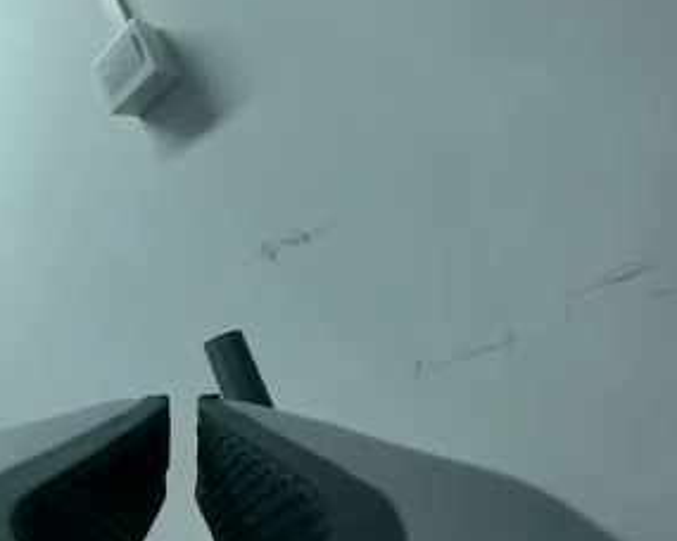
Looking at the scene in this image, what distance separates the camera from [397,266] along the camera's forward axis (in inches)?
13.03

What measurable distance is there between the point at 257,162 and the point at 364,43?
5.91 inches

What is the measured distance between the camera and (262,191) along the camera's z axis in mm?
349

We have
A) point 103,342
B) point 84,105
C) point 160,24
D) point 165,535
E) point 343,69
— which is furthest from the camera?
point 165,535

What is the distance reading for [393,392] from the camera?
0.357 meters

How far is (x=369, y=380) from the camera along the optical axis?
36.1 cm

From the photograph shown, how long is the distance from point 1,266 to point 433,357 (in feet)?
2.831

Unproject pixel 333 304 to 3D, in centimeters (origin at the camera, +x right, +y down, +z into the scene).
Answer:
(-0.4, 3.3, 35.5)

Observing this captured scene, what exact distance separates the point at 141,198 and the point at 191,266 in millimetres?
115

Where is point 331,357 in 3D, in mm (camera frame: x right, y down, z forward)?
(-5, 85, 368)

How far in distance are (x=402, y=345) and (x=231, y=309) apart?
0.181m

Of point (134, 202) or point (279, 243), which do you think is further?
point (134, 202)

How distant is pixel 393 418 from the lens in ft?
1.192

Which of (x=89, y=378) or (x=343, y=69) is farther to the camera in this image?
(x=89, y=378)

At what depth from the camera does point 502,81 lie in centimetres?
27.3

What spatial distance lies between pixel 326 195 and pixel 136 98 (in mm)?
246

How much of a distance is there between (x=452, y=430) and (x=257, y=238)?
10.35 inches

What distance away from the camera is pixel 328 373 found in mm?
373

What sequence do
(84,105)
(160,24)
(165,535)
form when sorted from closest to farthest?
(160,24), (84,105), (165,535)

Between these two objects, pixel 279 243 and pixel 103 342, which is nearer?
pixel 279 243

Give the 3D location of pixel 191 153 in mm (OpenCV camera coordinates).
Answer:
(-157, -131, 361)

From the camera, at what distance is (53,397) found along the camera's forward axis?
22.94 inches

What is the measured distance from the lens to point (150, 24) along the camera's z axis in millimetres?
319
